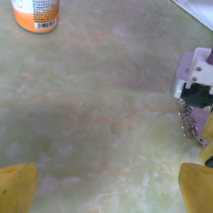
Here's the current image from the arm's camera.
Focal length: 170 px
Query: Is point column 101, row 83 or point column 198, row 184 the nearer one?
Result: Comparing point column 101, row 83 with point column 198, row 184, the nearer to the camera is point column 198, row 184.
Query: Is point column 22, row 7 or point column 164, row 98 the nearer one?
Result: Comparing point column 22, row 7 with point column 164, row 98, the nearer to the camera is point column 22, row 7.
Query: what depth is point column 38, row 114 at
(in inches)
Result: Measured from the camera, point column 38, row 114 is 7.3 inches away.
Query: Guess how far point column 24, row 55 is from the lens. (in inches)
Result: From the lens, point column 24, row 55 is about 8.1 inches away.
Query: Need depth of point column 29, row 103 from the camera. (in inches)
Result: The distance between the lens and point column 29, row 103 is 7.3 inches.
